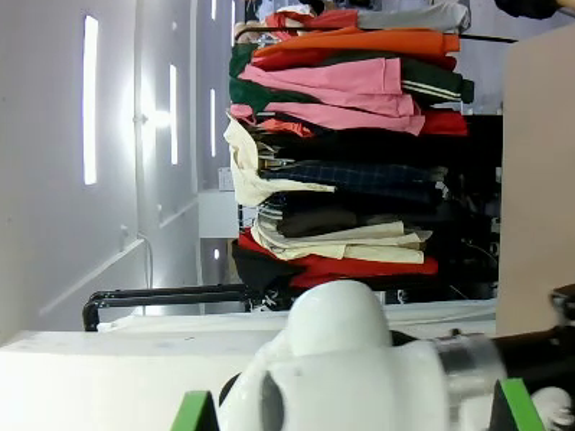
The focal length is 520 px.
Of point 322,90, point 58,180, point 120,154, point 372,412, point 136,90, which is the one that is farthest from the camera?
point 136,90

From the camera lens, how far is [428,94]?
1780 mm

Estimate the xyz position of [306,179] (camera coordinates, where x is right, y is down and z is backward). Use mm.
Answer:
(65, -129, -1862)

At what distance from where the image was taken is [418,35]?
1.79 meters

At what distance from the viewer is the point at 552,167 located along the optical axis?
74.0cm

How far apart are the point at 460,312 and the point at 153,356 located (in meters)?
1.33

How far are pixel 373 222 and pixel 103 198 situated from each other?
6.583 ft

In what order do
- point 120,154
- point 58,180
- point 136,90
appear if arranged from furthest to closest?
1. point 136,90
2. point 120,154
3. point 58,180

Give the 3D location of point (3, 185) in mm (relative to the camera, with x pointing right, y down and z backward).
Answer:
(-1283, -149, -2122)

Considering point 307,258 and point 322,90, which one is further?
point 307,258

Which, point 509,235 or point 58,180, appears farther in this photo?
point 58,180

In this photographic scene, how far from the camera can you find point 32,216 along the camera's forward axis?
237.5 centimetres

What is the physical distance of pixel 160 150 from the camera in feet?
14.81

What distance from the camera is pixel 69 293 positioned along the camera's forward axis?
2.72m

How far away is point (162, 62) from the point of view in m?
4.56

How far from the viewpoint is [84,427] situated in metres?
1.85

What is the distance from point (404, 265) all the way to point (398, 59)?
796 mm

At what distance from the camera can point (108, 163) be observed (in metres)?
3.40

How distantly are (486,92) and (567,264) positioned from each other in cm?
178.6

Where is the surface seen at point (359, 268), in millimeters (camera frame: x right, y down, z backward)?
(283, 210, -2045)

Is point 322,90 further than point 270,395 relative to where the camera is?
Yes

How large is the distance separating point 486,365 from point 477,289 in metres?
2.53

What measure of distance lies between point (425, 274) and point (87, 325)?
4.935 ft
